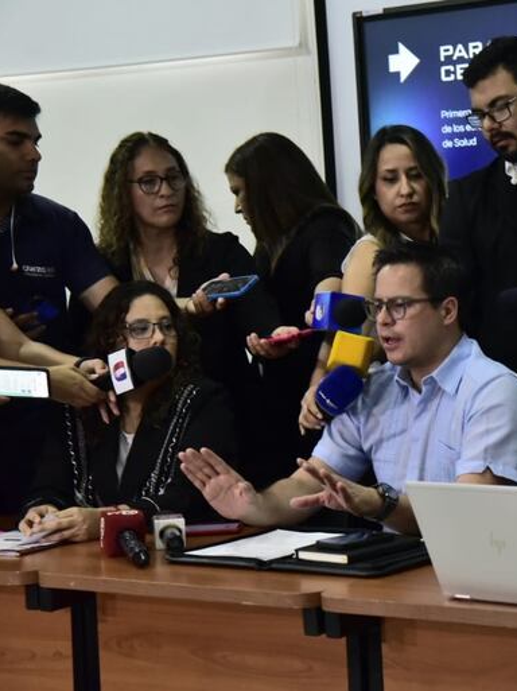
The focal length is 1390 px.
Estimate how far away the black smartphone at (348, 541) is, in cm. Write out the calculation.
Opposite edges: (316, 549), (392, 533)
Actual span across the view: about 15.5 cm
Span in pixels = sqrt((392 - 316)^2 + (549 - 533)^2) = 78 px
Depth = focal length * actual span / span in pixels = 1390 * 15.5 / 78 = 276.2 cm
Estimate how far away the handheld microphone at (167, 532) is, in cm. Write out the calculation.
Opposite edges: (164, 514), (164, 551)
Actual span across the view: about 8.1 cm
Span in pixels = 551 - 514 = 37 px
Depth = focal length * actual span / span in pixels = 1390 * 8.1 / 37 = 304.3 cm
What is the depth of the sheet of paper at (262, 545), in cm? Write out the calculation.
Opposite edges: (184, 554), (339, 534)
Actual span across the view: about 33.4 cm
Span in pixels = sqrt((339 - 184)^2 + (554 - 534)^2) = 156 px
Depth = focal length * actual span / span in pixels = 1390 * 33.4 / 156 = 297.6 cm
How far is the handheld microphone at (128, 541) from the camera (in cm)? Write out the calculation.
Opposite edges: (135, 509), (135, 566)
Actual span across the view: about 12.3 cm
Span in pixels = 566 - 509 = 57 px
Depth = focal length * actual span / span in pixels = 1390 * 12.3 / 57 = 299.9 cm
